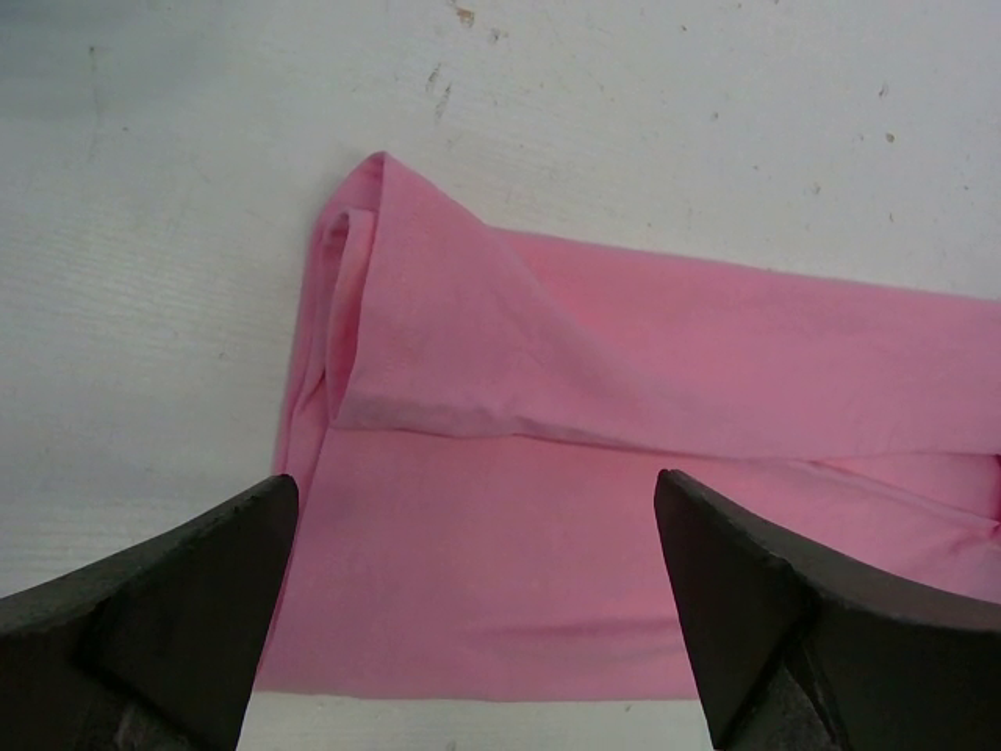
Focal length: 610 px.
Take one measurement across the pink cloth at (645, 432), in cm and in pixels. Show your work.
Physical span ~ 20.9 cm
Opposite edges: (625, 699), (659, 256)
Span in pixels = sqrt((659 - 625)**2 + (699 - 256)**2) = 444 px
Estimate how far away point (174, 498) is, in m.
0.22
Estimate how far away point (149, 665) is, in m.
0.09
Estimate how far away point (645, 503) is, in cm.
28.7
